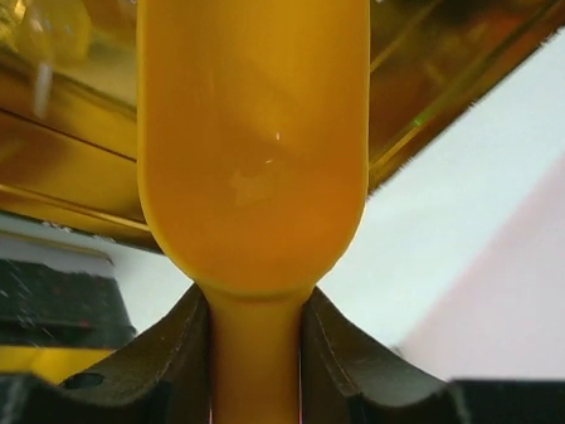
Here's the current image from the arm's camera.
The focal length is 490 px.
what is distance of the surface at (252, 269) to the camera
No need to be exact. 11 cm.
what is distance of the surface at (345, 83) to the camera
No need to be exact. 12 cm.
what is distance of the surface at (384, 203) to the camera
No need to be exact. 34 cm.
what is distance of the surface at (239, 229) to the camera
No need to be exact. 11 cm.
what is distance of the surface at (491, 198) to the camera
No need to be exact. 43 cm.
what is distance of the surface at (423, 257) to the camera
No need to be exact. 46 cm.
